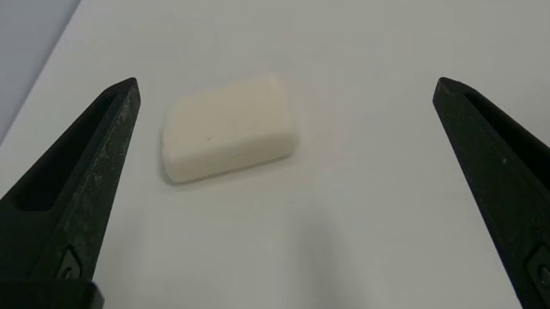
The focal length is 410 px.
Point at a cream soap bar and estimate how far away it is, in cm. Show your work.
Pixel: (228, 129)
Opposite edges: (160, 145), (291, 112)
Apparent size = √((291 − 160)² + (145 − 112)²) = 135 px
True size ≈ 8.5 cm
Distance = focal length × true size ÷ apparent size = 410 × 8.5 ÷ 135 = 25.8 cm
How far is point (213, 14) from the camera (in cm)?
41.4
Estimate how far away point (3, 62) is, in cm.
37.5
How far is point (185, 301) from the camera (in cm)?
20.4
